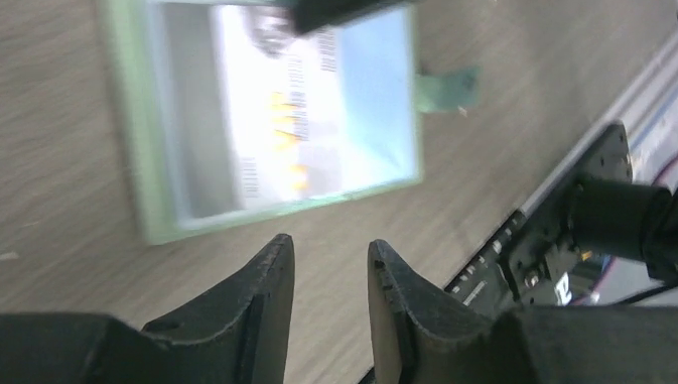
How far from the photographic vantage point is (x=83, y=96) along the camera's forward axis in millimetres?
162

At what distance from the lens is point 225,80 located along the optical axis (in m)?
0.18

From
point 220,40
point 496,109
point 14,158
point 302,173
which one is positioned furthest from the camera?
point 496,109

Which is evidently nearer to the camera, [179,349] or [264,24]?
[179,349]

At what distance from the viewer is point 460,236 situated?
0.986ft

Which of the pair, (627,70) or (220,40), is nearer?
(220,40)

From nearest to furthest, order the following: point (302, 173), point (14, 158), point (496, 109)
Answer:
point (14, 158) → point (302, 173) → point (496, 109)

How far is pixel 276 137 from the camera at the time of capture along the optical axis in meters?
0.20

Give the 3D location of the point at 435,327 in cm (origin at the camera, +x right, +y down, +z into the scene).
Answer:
(1.6, 2.3, 7.2)

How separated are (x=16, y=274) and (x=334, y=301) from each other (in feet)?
0.49

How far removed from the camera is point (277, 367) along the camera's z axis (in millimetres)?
98

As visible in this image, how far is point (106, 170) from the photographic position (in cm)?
16.9

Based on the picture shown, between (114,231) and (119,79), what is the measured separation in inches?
2.37

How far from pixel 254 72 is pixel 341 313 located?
0.14m

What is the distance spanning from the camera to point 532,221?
1.114ft

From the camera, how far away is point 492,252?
1.056ft

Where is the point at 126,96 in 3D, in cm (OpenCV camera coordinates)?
(-8.4, -3.8, 17.1)

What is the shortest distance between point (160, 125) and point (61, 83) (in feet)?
0.12

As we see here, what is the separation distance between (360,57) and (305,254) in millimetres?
106

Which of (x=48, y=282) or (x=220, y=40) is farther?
(x=220, y=40)

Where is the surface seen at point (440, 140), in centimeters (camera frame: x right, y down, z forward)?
(6.5, -3.3, 27.8)

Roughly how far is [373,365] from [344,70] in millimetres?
175

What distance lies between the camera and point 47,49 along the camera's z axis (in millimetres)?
154
